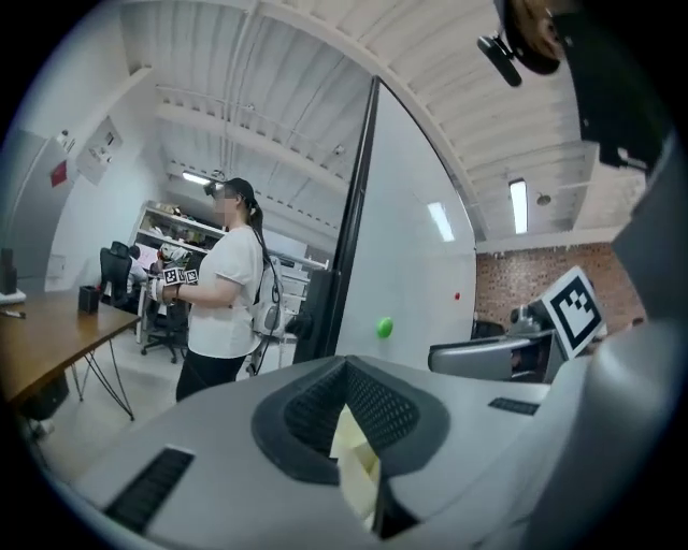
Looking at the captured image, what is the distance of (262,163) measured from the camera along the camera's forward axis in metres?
2.47

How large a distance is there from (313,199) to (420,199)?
11.917 ft

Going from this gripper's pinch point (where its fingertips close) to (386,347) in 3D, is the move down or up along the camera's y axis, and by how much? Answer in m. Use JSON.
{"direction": "down", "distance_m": 0.077}

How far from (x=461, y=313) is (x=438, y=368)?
29.47 inches

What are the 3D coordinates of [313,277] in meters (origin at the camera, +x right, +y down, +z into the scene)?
(-0.038, 0.005, 0.190)

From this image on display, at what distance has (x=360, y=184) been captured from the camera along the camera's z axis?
0.772 ft

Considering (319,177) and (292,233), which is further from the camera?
(292,233)

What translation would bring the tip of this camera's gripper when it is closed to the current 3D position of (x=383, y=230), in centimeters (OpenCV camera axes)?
(5.6, -12.7, 15.7)

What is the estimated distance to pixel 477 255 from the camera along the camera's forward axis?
3202 millimetres

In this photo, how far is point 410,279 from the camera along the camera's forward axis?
324mm

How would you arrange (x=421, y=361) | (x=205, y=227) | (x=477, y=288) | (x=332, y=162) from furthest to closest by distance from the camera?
(x=477, y=288), (x=205, y=227), (x=332, y=162), (x=421, y=361)

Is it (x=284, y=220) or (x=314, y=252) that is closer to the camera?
(x=284, y=220)

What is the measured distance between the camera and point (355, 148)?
2.00 metres

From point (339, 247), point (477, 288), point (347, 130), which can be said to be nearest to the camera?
point (339, 247)

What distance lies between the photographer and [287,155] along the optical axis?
209.6 centimetres

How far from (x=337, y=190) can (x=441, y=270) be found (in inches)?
108.25

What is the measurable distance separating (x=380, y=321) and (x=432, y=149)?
0.73 metres

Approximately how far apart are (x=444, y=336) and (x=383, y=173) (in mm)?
550

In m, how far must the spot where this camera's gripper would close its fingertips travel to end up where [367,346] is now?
0.14

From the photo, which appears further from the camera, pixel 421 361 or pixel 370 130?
pixel 421 361

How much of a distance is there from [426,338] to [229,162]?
12.830 ft

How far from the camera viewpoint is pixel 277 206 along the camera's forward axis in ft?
12.79

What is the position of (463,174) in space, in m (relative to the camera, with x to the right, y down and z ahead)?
(1.599, -1.344, 1.707)

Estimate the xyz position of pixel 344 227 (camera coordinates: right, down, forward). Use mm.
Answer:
(-1, -65, 220)

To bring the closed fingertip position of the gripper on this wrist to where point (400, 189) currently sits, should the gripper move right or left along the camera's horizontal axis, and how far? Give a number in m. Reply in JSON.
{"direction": "right", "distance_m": 0.109}

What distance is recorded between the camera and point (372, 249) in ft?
0.81

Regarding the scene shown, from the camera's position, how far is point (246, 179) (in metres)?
2.95
